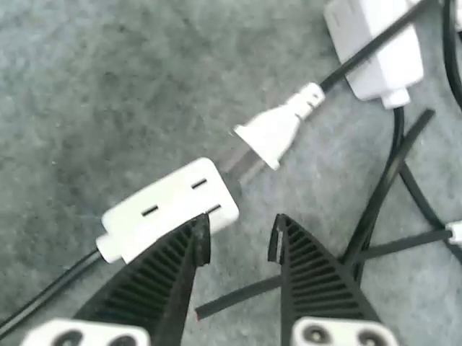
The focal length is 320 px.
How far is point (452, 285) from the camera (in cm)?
17.4
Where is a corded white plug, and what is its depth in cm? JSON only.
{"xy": [393, 68], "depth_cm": 13.8}
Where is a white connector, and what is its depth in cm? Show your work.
Location: (191, 191)
Endpoints: (100, 252), (225, 185)
Size in the image = sqrt((225 - 100)^2 + (252 - 185)^2) = 142 px
Real size ≈ 5.5 cm
Distance = focal length * real size / size in the image = 320 * 5.5 / 142 = 12.4 cm
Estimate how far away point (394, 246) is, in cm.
16.4
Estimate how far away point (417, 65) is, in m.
0.140
